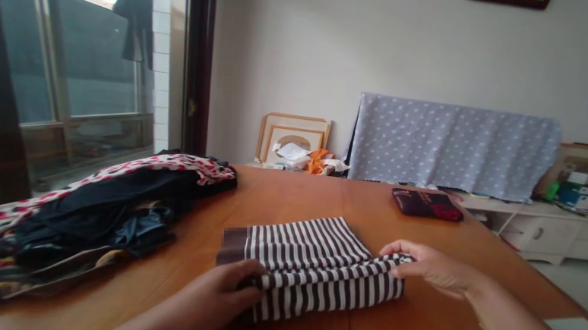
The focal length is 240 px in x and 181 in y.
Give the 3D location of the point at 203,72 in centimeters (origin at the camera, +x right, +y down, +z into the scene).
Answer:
(-51.6, -72.0, 145.5)

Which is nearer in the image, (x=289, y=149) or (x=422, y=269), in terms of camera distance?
(x=422, y=269)

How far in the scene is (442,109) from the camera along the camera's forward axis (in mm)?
1325

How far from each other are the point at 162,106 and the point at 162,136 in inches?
9.99

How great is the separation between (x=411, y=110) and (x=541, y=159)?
103.0cm

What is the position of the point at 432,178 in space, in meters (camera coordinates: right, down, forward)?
(0.947, 0.124, 1.540)

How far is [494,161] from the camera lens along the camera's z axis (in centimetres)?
144.2

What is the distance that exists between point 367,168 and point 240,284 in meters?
1.346

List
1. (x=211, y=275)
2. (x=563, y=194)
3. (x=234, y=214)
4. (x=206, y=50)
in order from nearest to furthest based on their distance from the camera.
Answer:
(x=211, y=275) → (x=234, y=214) → (x=206, y=50) → (x=563, y=194)

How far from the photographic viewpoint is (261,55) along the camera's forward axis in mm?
1544

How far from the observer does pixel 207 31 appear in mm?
1344

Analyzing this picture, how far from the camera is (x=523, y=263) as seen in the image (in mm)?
519

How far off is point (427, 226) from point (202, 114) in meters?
1.491

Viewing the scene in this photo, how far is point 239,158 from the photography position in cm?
187.7

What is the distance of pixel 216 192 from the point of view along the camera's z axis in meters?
0.823

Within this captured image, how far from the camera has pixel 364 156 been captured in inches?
59.47

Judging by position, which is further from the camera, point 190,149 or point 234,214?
point 190,149

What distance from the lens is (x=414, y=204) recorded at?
0.743 meters

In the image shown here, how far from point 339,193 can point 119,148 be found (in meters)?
1.922

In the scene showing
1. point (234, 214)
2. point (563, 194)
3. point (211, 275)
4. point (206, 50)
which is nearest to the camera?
point (211, 275)

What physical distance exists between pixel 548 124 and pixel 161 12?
2.439m

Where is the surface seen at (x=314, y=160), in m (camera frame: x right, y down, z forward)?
(0.137, -0.043, 1.544)

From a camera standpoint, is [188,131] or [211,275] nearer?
[211,275]
